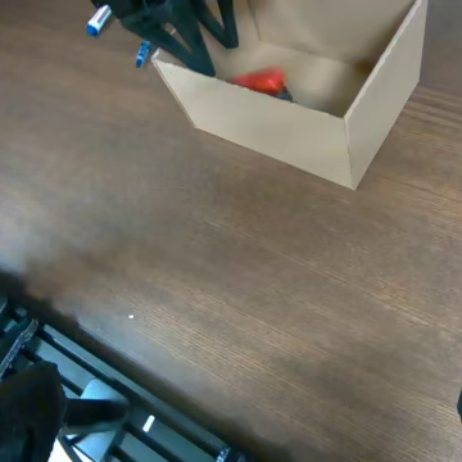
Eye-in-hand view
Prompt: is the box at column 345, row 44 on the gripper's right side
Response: yes

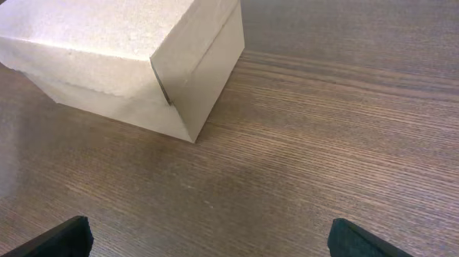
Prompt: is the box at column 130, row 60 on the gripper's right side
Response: no

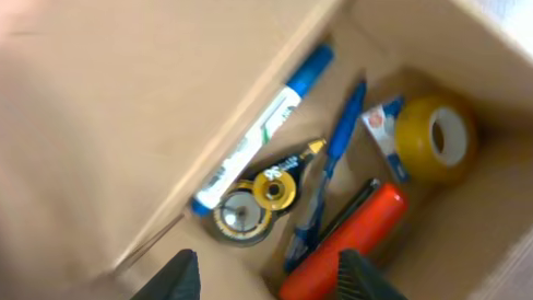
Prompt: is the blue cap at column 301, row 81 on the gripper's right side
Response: yes

